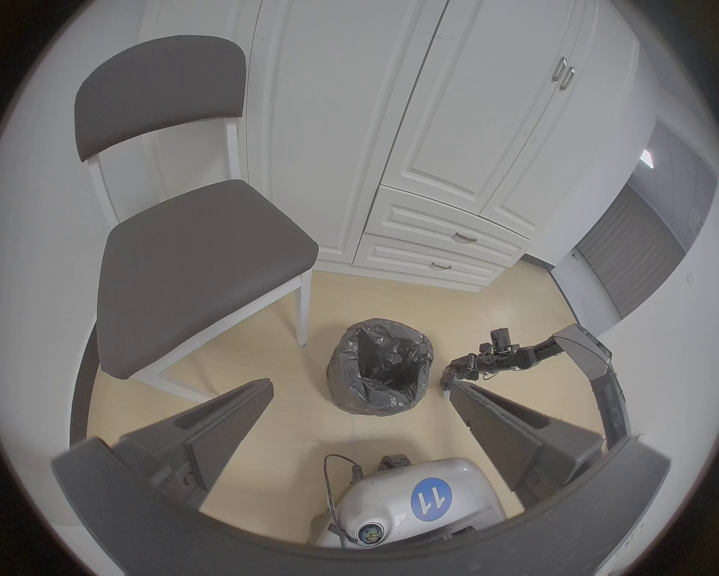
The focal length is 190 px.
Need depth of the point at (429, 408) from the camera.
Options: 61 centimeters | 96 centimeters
61 centimeters
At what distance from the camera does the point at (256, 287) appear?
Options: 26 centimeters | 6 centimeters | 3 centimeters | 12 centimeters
26 centimeters
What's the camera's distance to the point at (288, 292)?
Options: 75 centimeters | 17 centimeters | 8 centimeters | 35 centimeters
35 centimeters
